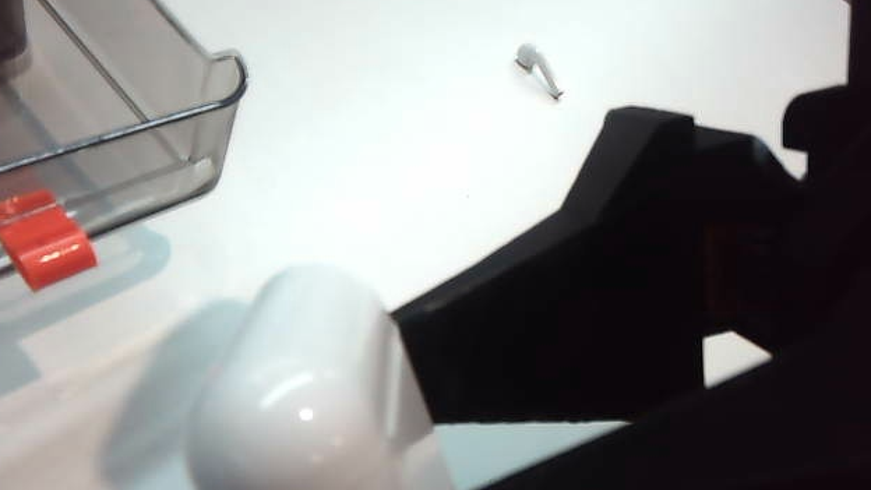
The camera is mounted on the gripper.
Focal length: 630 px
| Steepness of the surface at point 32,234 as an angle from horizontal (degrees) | 4 |
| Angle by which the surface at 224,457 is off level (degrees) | 51 |
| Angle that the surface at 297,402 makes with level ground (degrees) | 11 |
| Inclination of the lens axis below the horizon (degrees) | 46 |
